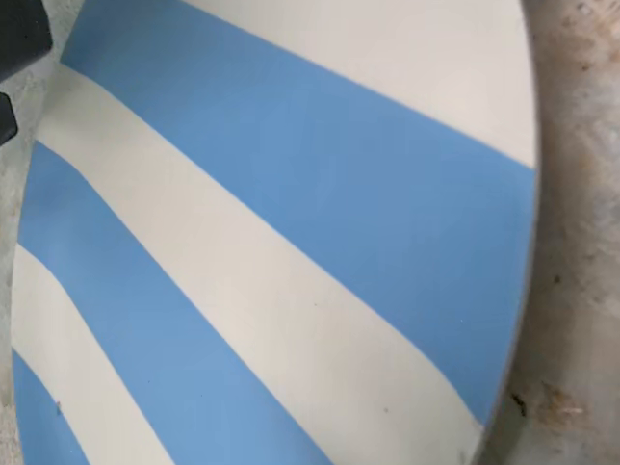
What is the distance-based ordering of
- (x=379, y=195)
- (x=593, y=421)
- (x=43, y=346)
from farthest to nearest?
(x=43, y=346), (x=379, y=195), (x=593, y=421)

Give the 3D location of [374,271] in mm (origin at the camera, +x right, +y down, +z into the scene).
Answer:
(12, 7, 125)

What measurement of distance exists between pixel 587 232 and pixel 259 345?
7.2 centimetres

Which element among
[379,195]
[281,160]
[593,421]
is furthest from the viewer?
[281,160]

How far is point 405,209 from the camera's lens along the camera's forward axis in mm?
122

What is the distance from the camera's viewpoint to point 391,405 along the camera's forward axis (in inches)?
4.63

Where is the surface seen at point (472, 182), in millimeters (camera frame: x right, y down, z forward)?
(28, -8, 113)

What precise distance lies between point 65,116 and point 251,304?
0.388 feet

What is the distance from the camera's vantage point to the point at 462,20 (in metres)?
0.12

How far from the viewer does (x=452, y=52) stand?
0.12m

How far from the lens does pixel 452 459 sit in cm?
10.7

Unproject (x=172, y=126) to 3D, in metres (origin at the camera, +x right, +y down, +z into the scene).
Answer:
(-0.038, -0.027, 0.181)

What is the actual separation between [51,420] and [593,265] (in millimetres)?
171

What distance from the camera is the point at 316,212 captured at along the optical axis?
0.454 ft

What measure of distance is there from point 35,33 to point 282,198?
7.0 centimetres

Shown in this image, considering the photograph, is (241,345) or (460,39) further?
(241,345)

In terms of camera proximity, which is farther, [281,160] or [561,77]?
[281,160]

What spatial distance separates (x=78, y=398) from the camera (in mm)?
196

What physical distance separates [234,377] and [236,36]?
0.264 feet

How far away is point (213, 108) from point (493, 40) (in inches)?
3.13

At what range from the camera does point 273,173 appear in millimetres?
150

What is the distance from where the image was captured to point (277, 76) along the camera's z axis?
15.4cm
